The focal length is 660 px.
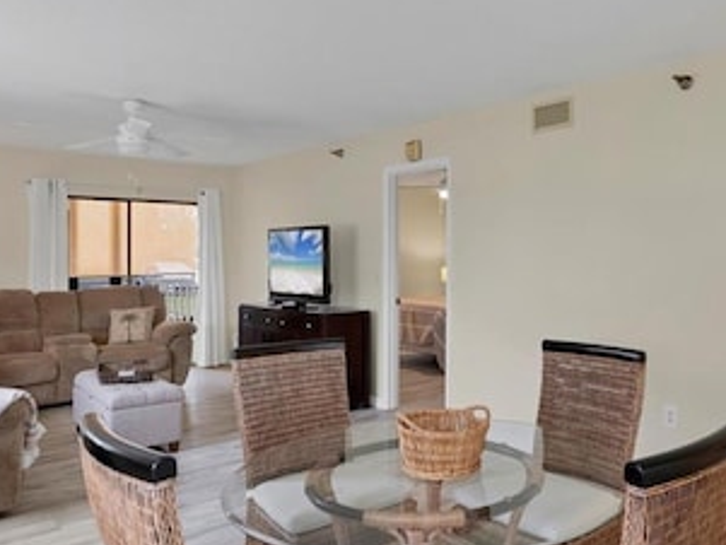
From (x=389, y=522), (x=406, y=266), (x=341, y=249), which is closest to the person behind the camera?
(x=389, y=522)

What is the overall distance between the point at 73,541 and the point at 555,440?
224cm

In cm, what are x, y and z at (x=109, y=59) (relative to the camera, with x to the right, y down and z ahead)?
(-127, -112, 376)

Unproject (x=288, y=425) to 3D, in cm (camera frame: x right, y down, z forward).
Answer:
(-25, 57, 263)

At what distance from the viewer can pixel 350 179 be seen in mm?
6008

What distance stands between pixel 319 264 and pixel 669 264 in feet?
11.6

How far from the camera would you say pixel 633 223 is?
3.48 metres

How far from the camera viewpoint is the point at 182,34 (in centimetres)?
330

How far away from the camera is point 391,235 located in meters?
5.51

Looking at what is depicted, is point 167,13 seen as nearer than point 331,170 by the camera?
Yes

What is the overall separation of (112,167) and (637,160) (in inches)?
233

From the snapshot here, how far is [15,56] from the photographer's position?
12.5 ft

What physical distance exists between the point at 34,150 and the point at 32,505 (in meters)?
4.52

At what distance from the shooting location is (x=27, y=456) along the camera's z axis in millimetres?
3702

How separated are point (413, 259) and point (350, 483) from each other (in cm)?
696

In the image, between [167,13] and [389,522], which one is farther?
[167,13]

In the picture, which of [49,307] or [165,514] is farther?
[49,307]

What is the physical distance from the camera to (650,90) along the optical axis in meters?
3.37

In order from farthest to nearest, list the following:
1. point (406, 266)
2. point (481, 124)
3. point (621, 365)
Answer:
point (406, 266) → point (481, 124) → point (621, 365)

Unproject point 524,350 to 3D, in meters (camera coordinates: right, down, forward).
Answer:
(1.08, 0.51, 4.23)

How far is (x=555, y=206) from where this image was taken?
3.96 meters

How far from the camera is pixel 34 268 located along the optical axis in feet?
24.0

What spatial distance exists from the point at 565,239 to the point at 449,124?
1403mm
